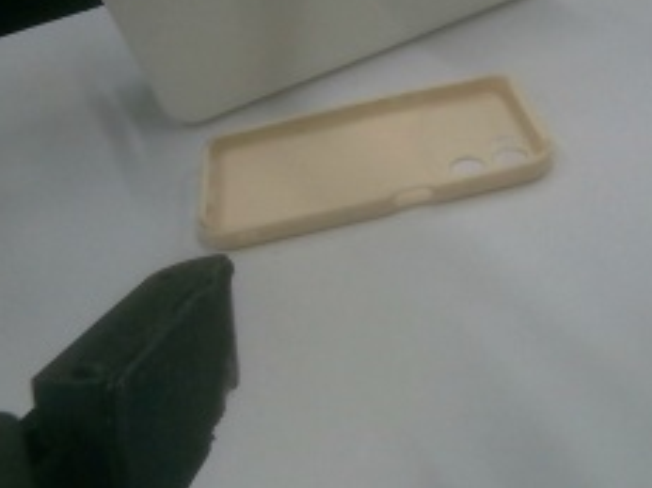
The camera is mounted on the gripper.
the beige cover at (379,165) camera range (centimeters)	30.3
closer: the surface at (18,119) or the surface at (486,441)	surface at (486,441)
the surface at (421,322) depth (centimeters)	23.4
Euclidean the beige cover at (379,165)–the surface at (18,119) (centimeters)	24.4
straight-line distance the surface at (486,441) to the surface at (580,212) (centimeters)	11.4
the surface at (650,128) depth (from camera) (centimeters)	28.1
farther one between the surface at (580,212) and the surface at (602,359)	surface at (580,212)
